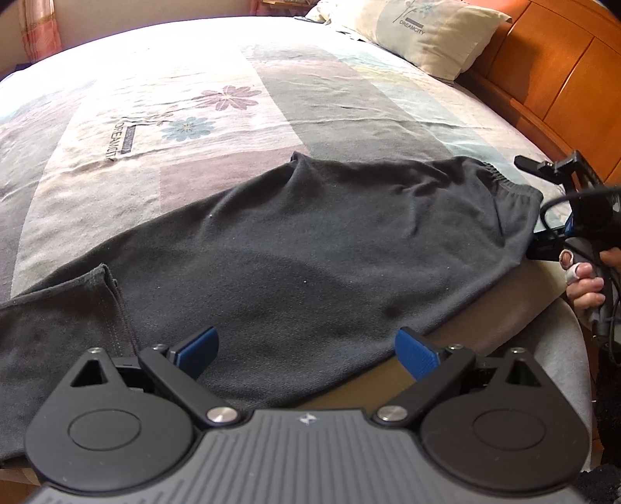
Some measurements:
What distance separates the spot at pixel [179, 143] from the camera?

It's 30.7 centimeters away.

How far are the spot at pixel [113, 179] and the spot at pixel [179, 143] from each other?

The distance is about 9.3 centimeters.

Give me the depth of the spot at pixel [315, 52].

The spot at pixel [315, 52] sits about 61.5 centimeters away.

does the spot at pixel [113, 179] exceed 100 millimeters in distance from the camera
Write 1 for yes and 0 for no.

1

